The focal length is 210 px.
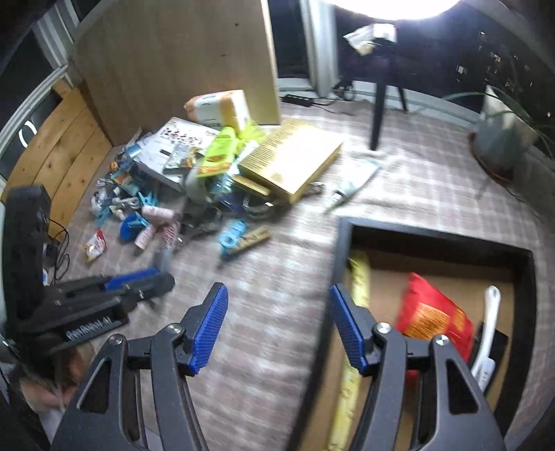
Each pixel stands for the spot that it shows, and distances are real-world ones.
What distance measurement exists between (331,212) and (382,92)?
208 millimetres

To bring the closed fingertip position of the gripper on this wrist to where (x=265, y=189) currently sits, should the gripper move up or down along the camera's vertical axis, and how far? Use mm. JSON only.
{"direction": "up", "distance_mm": 87}

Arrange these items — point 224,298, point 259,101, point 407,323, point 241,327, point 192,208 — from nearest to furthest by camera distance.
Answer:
point 224,298, point 407,323, point 241,327, point 192,208, point 259,101

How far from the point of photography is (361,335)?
7.2 centimetres

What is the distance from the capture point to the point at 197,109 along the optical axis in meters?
0.31

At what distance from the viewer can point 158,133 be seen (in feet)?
1.06

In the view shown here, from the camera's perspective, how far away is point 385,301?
0.20 meters

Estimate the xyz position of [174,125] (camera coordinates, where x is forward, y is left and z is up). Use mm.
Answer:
(330, 194, 199)

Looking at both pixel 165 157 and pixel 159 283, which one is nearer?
pixel 159 283

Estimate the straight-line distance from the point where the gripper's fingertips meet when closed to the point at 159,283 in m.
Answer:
0.11

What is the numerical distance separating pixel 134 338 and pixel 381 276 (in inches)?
13.50

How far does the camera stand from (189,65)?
0.28 m

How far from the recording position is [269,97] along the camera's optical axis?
31.6 centimetres

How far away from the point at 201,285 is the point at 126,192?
0.921 ft

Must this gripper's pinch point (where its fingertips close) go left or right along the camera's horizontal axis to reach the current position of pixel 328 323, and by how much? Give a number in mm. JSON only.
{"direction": "right", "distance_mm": 42}

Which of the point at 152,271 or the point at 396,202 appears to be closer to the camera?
the point at 152,271

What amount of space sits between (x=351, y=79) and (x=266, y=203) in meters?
0.34

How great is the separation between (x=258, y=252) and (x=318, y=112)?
294 millimetres

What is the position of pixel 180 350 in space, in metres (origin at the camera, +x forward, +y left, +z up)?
(0.067, 0.037, -0.045)

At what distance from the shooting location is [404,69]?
0.30 meters

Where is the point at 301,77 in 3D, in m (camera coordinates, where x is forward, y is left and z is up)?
(0.395, -0.053, 0.351)

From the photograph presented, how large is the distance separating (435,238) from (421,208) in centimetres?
7.7

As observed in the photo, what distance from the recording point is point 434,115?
1.060 ft

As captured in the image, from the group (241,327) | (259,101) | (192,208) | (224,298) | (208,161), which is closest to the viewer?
(224,298)

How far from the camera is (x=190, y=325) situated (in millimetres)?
77

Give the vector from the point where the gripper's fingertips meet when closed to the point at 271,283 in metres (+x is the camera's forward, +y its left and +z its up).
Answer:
(0.111, 0.009, -0.023)

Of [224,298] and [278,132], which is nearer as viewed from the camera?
[224,298]
